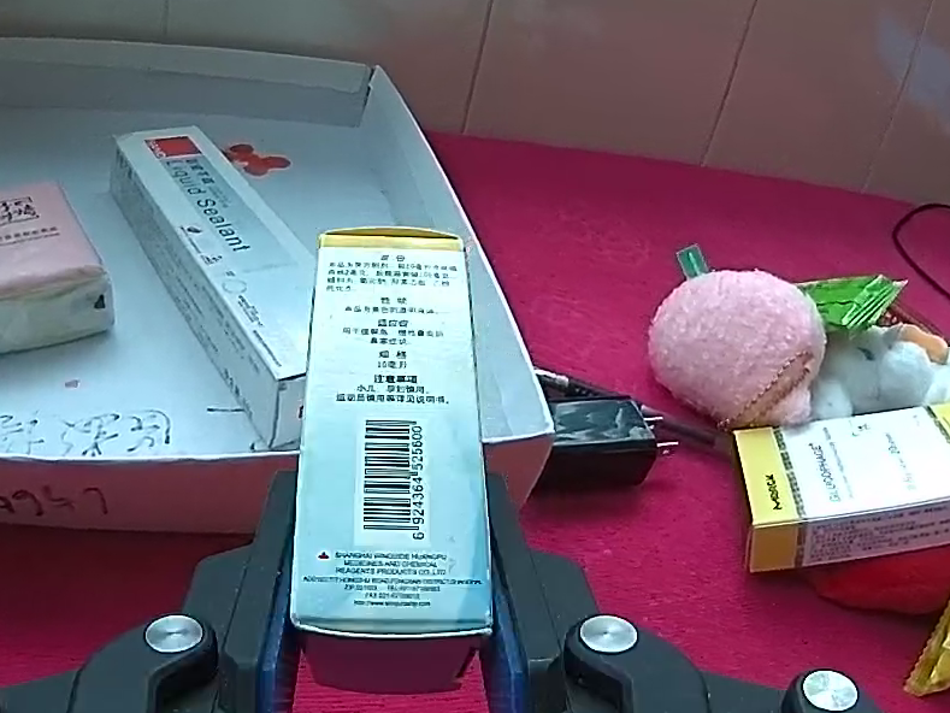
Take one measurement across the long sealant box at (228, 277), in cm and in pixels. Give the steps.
Real size ≈ 5.0 cm
Opposite edges: (178, 308), (297, 236)
Size in pixels = √((297 − 178)² + (308 − 236)²) = 139 px
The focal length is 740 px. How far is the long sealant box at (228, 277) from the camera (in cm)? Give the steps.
Distance from the camera = focal length × real size / size in pixels = 740 × 5.0 / 139 = 26.6 cm
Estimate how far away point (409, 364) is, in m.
0.107
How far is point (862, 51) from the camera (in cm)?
48.2
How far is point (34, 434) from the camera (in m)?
0.210
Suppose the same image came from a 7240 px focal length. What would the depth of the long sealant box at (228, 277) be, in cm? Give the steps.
Distance from the camera = focal length × real size / size in pixels = 7240 × 5.0 / 139 = 260.4 cm
